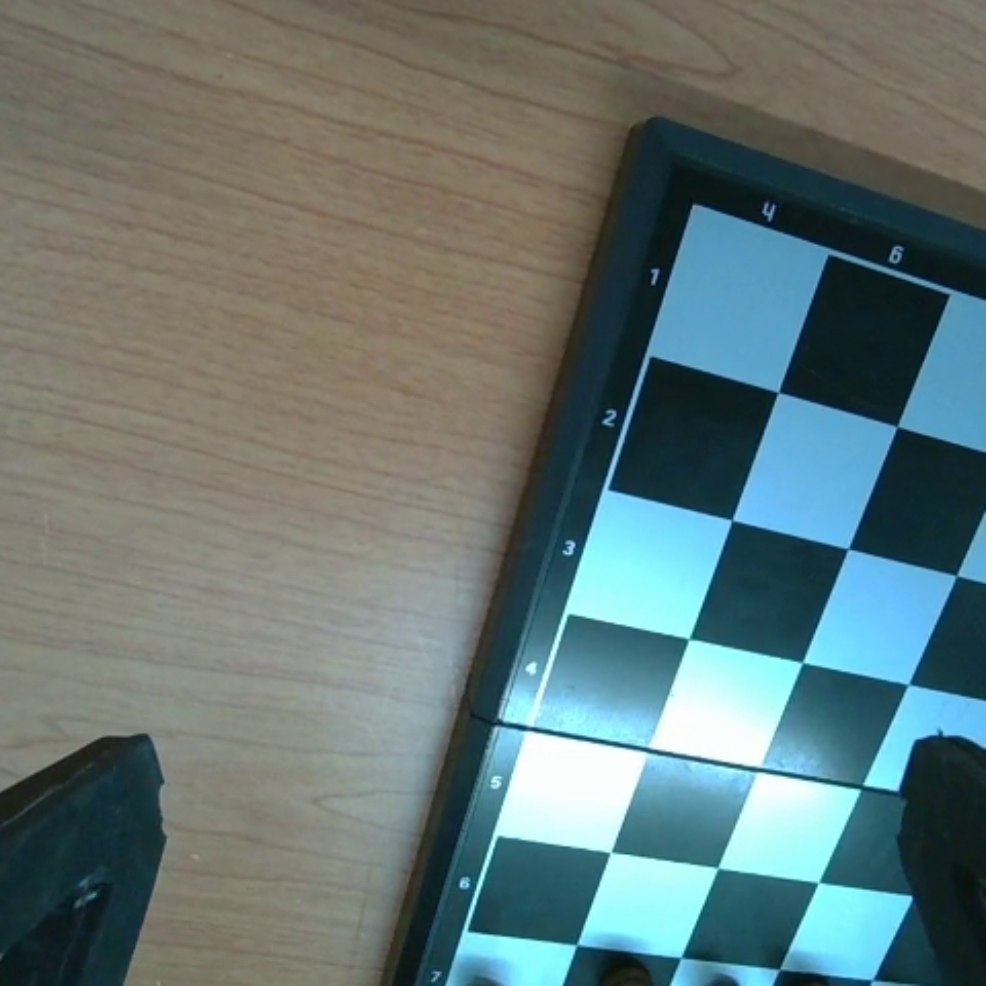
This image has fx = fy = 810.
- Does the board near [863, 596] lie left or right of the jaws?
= right
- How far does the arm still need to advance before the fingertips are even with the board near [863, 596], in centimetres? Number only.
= 10.0
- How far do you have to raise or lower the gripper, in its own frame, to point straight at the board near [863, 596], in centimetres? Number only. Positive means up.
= -3.6
